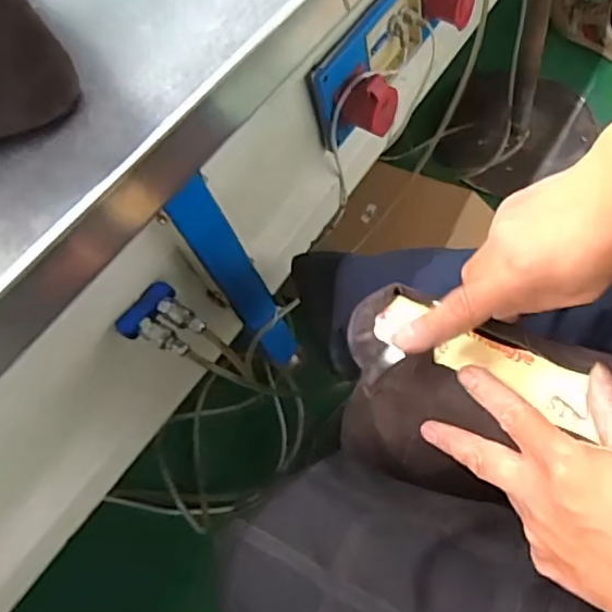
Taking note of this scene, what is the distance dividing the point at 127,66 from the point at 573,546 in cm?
40.1

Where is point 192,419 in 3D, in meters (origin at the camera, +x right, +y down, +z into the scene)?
(-0.156, 0.160, 1.025)

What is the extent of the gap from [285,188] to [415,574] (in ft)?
1.845

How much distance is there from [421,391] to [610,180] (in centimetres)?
18.4

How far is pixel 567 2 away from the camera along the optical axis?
1.255 meters

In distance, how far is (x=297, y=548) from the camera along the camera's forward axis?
1.533 feet

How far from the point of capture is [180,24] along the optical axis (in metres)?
0.434

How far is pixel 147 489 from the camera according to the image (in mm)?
1049

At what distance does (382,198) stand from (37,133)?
788mm

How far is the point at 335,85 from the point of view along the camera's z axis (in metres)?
0.780

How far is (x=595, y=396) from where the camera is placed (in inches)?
14.00

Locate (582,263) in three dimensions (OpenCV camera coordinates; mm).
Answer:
(154, -23, 321)

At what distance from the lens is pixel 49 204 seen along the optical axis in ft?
1.274

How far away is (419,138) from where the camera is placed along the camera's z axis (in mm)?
1248

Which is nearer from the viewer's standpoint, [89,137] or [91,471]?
[89,137]

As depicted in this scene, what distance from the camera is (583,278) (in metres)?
0.325

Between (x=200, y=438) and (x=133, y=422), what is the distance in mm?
239

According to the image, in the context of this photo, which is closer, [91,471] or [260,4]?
[260,4]

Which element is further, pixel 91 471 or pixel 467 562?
pixel 91 471

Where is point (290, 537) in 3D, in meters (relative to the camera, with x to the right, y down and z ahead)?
(-0.004, 0.158, 0.476)

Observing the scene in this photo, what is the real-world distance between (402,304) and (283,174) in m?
0.475
